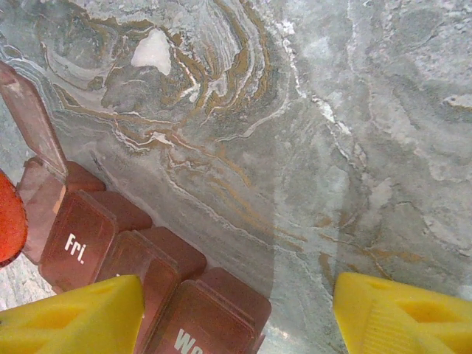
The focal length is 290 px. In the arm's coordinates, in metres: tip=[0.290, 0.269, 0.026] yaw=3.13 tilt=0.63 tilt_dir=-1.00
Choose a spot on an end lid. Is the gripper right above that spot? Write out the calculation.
End lid: pixel (20, 95)
Spot straight below the gripper: (245, 282)
Gap right in the picture: about -0.071 m
Gap up in the picture: about 0.066 m
Picture right, in the arm's axes = (cos(yaw), sin(yaw)) = (cos(3.13), sin(3.13)) = (-1.000, 0.012)
Picture up, in the arm's axes = (-sin(yaw), cos(yaw)) = (-0.012, -1.000)
Move = gap right * picture right + gap up * picture up = -0.071 * (-1.000, 0.012) + 0.066 * (-0.012, -1.000) = (0.070, -0.067) m
Goal = tip + move = (0.290, 0.269) + (0.070, -0.067) = (0.360, 0.202) m
Distance to move = sqrt(0.070^2 + (-0.067)^2) = 0.097 m
Lined up (within 0.02 m)? 0.097 >= 0.02, so no
